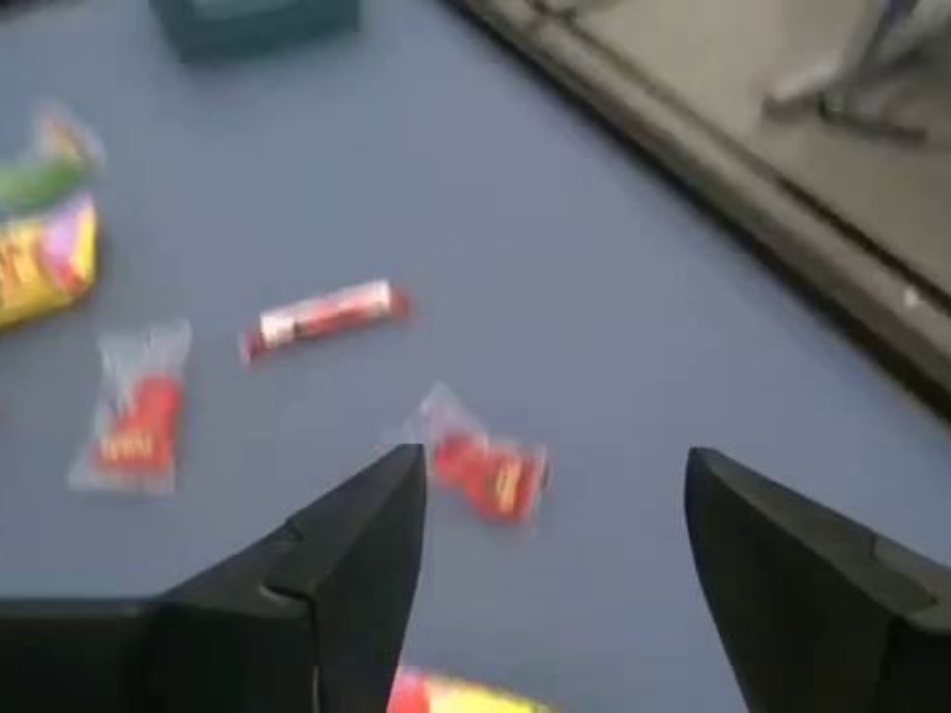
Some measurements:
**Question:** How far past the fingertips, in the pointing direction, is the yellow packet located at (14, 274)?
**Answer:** Approx. 198 mm.

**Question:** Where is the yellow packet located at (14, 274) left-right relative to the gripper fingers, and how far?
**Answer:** 240 mm to the left.

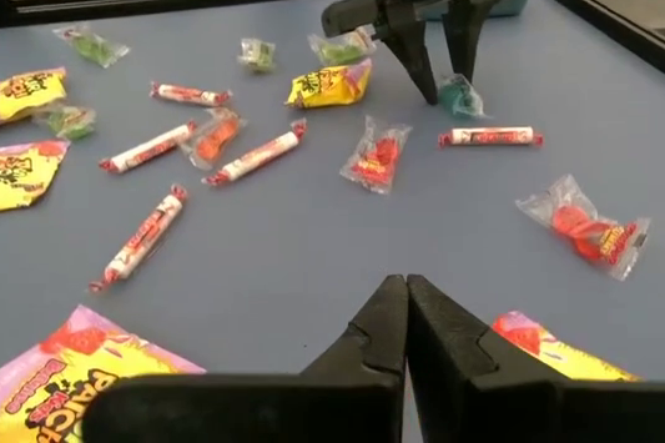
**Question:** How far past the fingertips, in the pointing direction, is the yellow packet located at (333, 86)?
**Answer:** Approx. 277 mm.

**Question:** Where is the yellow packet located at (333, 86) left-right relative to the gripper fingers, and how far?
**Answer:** 44 mm to the left.

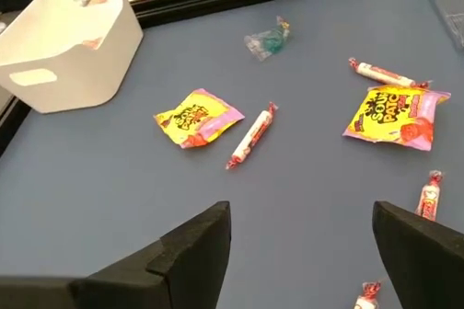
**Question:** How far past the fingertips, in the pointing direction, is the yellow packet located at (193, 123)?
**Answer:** Approx. 221 mm.

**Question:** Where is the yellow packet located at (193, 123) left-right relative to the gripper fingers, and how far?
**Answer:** 100 mm to the left.

